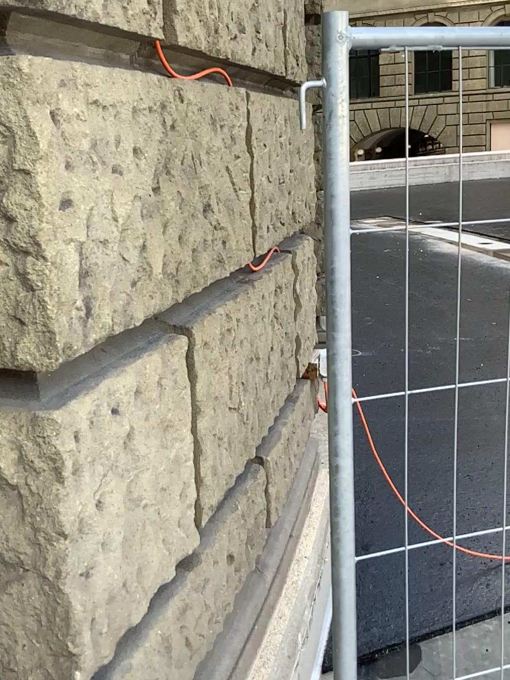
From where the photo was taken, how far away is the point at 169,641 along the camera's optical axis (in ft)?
5.53

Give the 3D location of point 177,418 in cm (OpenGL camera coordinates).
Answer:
(-16, -16, -172)

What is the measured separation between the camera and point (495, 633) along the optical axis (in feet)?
9.66

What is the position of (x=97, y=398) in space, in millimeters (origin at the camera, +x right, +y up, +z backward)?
(-253, -94, -1364)

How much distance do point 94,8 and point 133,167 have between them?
282 mm

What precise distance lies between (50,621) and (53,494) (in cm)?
21

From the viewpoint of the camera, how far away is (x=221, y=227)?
1.99m

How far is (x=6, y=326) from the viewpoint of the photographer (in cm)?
120

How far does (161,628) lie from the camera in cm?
164

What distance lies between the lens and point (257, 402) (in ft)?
7.75

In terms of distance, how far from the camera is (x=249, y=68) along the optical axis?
224 cm

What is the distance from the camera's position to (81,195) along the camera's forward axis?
1.28 meters

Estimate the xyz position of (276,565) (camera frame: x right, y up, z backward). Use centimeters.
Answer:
(6, -67, -257)

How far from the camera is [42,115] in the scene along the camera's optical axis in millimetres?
1160

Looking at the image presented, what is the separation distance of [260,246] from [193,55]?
714 millimetres

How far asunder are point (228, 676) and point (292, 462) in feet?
2.86

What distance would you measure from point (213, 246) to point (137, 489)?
643mm
